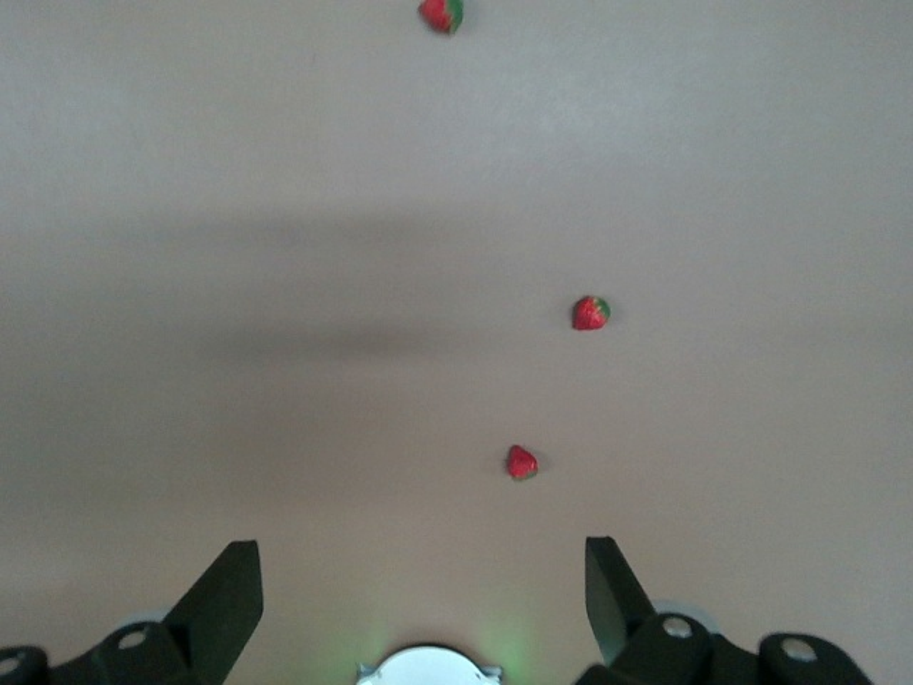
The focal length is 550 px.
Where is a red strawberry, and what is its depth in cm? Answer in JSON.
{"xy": [591, 310], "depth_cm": 53.4}
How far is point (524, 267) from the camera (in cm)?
53.8
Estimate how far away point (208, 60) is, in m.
0.481
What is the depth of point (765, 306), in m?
0.547
